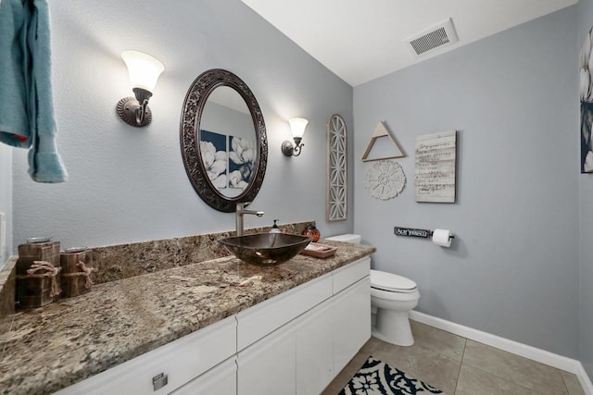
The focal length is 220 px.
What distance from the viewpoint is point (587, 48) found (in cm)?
130

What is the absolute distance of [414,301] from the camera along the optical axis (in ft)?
5.88

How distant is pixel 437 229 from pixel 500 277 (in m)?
0.56

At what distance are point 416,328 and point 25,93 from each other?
276 centimetres

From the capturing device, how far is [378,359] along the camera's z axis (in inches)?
66.1

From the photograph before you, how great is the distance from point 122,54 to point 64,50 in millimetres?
194

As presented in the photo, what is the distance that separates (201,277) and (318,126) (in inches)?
67.5

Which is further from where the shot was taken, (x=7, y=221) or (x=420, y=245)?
(x=420, y=245)

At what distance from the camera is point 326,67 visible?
7.58 feet

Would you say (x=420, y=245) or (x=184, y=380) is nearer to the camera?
(x=184, y=380)

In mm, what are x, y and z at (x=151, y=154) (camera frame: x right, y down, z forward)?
(-734, -220, 1133)

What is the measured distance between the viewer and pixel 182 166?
124cm

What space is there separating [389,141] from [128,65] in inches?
87.1

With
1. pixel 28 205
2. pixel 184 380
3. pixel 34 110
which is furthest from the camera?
pixel 28 205

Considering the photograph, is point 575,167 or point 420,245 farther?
point 420,245

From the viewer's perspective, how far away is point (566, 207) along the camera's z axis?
1568mm

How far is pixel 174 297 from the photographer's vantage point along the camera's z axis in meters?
0.82

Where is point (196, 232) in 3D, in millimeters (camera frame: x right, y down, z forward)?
(-581, 206, 1307)

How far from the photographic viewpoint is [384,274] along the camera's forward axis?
2.12 meters

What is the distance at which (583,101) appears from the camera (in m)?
1.39

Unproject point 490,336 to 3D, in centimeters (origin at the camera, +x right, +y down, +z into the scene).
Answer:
(159, 114, 183)

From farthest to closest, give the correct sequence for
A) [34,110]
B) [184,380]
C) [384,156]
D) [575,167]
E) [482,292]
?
[384,156] → [482,292] → [575,167] → [184,380] → [34,110]

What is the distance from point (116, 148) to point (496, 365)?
2746 mm
